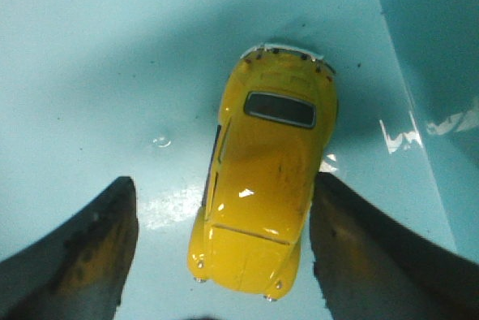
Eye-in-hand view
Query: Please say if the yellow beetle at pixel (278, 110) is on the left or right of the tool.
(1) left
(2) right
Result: 2
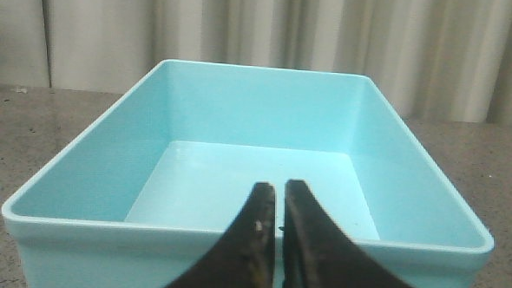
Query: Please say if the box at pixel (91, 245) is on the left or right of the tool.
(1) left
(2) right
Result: 1
